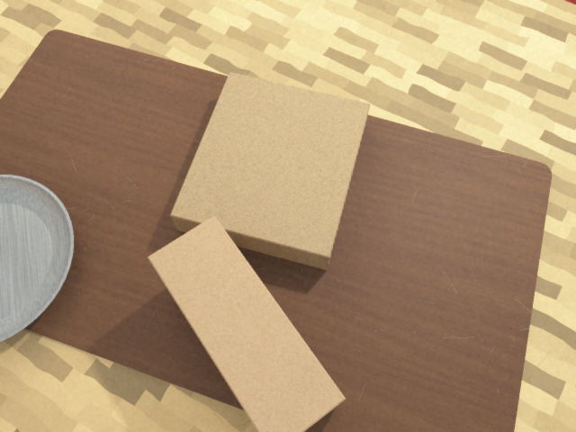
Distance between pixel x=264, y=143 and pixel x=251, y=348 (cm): 16.4
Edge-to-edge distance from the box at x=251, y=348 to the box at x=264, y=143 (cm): 0.4
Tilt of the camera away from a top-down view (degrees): 24
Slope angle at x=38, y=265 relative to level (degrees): 0
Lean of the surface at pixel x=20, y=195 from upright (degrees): 67
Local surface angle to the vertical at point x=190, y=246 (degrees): 90
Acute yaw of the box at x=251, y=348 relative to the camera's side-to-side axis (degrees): 55
